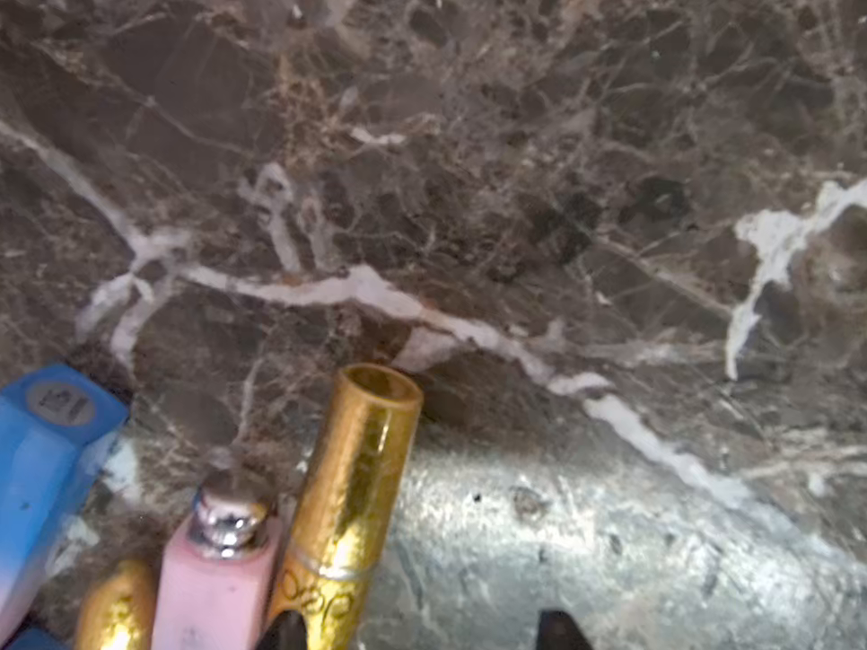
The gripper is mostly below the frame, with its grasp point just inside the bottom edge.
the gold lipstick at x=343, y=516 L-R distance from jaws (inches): left: 0.6
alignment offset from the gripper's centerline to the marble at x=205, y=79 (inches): left: 1.7, up: 2.8
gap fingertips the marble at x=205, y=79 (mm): 103
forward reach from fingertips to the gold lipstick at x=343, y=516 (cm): 2.2
